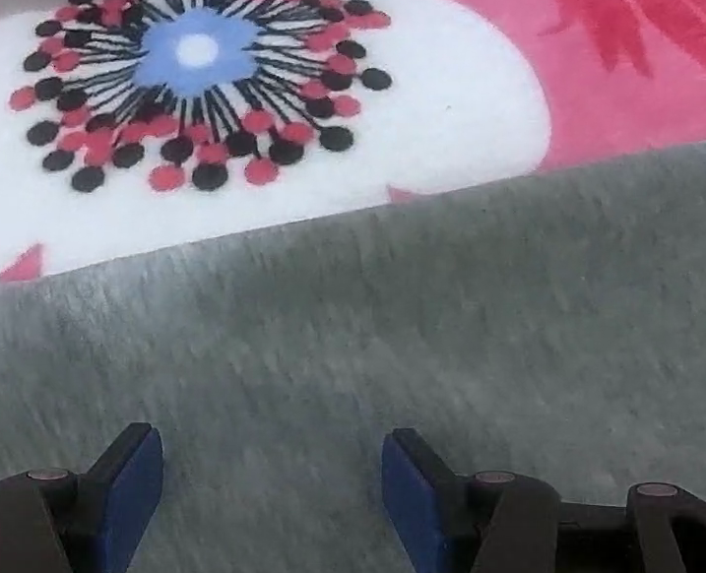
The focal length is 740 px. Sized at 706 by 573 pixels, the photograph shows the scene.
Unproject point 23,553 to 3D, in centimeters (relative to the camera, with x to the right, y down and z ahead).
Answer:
(-3.7, 3.1, 7.5)

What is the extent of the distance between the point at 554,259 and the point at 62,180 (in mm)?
141

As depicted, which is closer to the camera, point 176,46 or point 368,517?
point 368,517

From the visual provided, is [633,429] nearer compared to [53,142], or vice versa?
[633,429]

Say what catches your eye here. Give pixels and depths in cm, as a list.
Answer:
- grey garment (368,313): 17.6 cm

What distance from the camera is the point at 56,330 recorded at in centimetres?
16.6

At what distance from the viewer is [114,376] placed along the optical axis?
0.16 m

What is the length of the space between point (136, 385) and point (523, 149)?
0.454 ft

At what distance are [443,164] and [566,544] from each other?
14.6 cm

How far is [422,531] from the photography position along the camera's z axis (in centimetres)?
10.8

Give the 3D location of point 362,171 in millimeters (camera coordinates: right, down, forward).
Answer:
(3, -34, 216)

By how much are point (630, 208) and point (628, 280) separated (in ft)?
0.07

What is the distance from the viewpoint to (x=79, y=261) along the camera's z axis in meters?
0.19

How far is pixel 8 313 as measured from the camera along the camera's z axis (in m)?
0.17

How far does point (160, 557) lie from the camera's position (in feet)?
0.47

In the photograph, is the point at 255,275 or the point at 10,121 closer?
the point at 255,275

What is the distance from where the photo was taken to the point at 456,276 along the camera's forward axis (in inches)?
7.15

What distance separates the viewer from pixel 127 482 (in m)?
0.11
